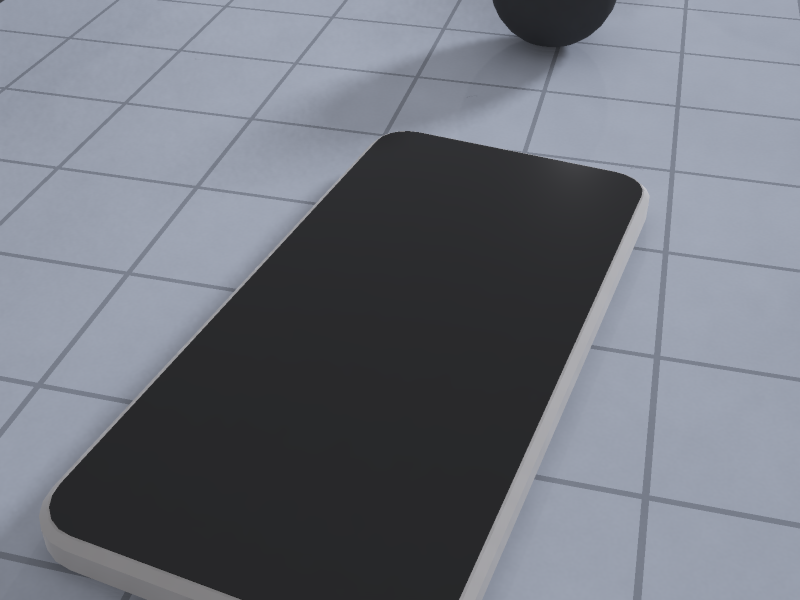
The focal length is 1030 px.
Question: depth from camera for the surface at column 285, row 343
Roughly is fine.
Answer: 21 cm

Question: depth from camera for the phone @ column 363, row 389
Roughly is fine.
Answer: 20 cm

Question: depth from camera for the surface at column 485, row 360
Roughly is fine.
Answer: 21 cm

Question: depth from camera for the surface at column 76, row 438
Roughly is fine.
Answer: 20 cm

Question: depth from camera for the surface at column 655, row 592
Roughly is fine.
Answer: 17 cm

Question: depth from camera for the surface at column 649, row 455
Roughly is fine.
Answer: 20 cm

